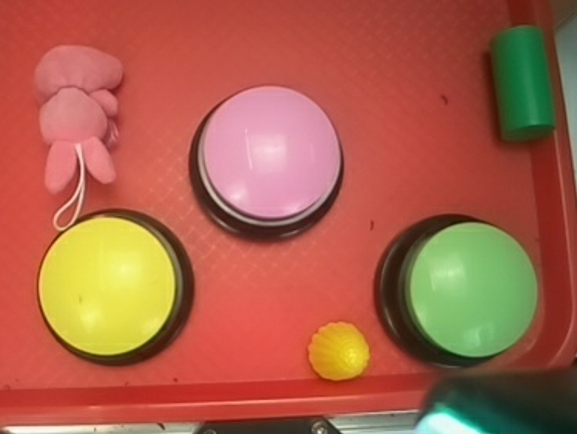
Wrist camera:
1. Compare the depth of the green button and the point at column 468, row 119. Which is farther?
The point at column 468, row 119.
2. Depth reading at the green cylinder? Answer in mm.
Approx. 305mm.
3. Find the small pink plush animal. Give the pixel, then the depth in mm.
column 77, row 110, 257mm
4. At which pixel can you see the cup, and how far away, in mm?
The camera can't see the cup from here.
5. Where in the image do you see the pink button, and how far from the camera (in mm)?
column 269, row 158, 269mm
